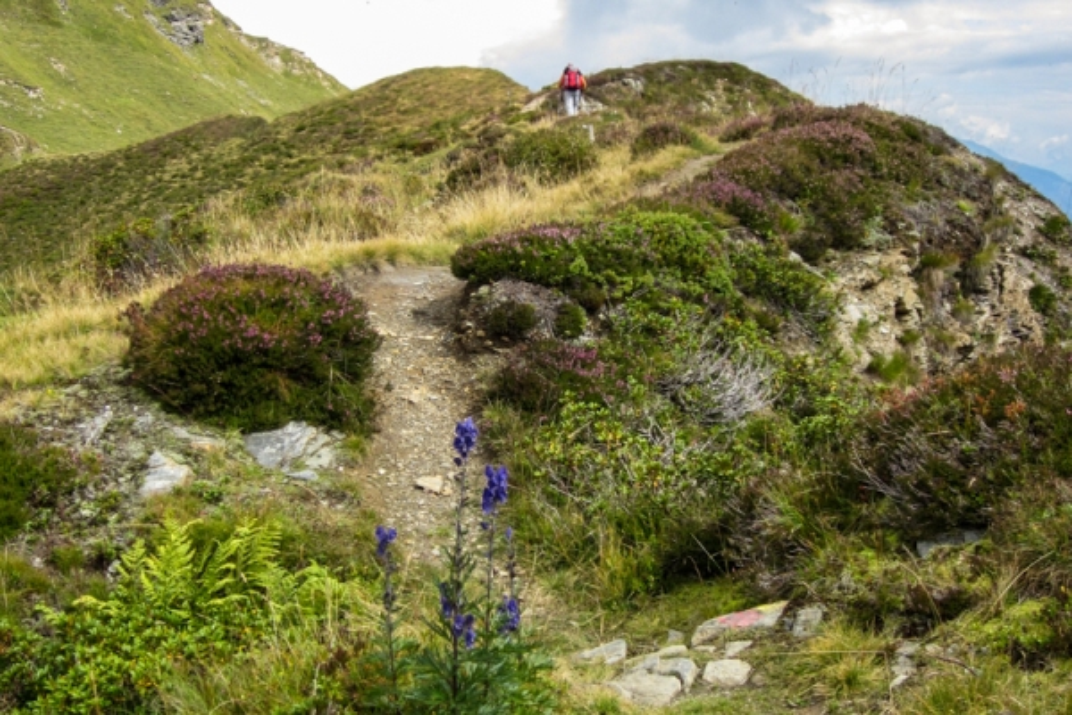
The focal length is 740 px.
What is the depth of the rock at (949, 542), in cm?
400.4
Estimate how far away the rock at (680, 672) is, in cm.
370.9
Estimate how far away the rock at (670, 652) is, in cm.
398.4
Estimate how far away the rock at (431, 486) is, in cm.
635.2
